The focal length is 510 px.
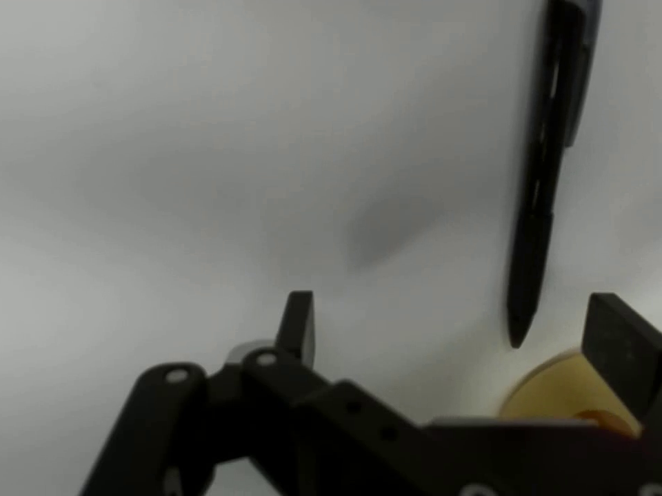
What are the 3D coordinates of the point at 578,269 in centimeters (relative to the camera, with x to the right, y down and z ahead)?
(9.4, 0.8, 18.7)

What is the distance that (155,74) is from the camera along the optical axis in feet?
0.490

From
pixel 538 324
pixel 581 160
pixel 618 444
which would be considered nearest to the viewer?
pixel 618 444

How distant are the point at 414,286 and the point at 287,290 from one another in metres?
0.047

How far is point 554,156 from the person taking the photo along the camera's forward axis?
0.518 feet

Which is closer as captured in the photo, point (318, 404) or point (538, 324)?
point (318, 404)

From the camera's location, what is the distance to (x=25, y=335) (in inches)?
7.67

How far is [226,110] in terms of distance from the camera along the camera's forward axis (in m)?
0.155

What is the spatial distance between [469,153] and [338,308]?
7.5cm

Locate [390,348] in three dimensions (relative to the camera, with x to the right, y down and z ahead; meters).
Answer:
(0.024, 0.041, 0.203)

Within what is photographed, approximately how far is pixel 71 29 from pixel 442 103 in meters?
0.107

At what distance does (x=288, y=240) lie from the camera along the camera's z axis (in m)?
0.177

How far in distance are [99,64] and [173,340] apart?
101 mm

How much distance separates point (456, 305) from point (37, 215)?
149 mm

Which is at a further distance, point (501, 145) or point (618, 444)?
point (501, 145)

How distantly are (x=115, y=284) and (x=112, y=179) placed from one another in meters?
0.041

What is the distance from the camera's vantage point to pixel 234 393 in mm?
113

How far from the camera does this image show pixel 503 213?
17.4cm

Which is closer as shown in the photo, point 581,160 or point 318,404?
point 318,404

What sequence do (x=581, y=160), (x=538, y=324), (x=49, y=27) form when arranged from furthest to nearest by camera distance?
(x=538, y=324)
(x=581, y=160)
(x=49, y=27)

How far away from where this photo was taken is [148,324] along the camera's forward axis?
0.636ft

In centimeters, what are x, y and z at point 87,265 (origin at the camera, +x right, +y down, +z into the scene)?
(-8.4, 0.6, 18.1)

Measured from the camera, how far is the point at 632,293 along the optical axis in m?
0.193
